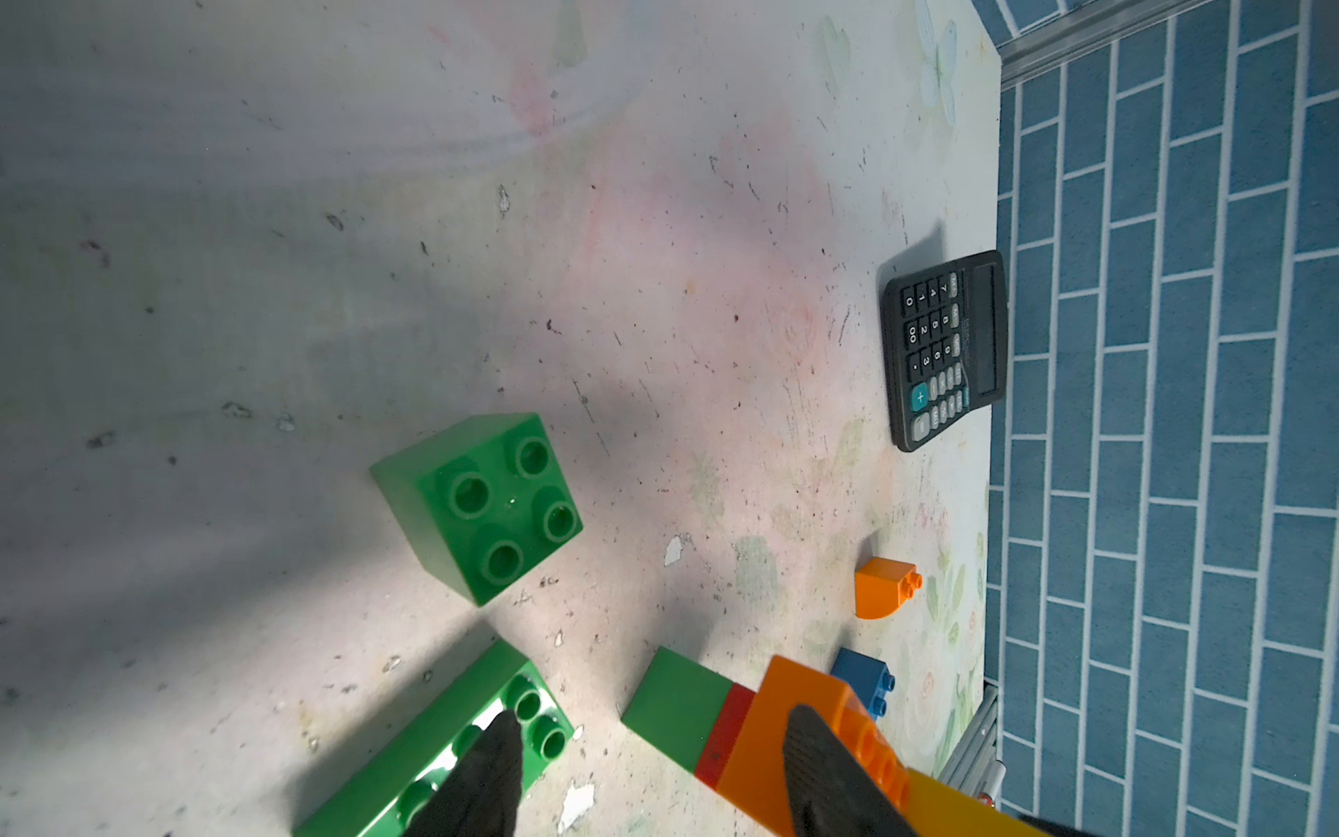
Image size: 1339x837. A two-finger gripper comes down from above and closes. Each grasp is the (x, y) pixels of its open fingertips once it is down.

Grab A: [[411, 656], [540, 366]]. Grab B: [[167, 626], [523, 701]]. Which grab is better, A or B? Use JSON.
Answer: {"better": "A", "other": "misses"}

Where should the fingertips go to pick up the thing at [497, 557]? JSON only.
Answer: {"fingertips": [[292, 416], [582, 549]]}

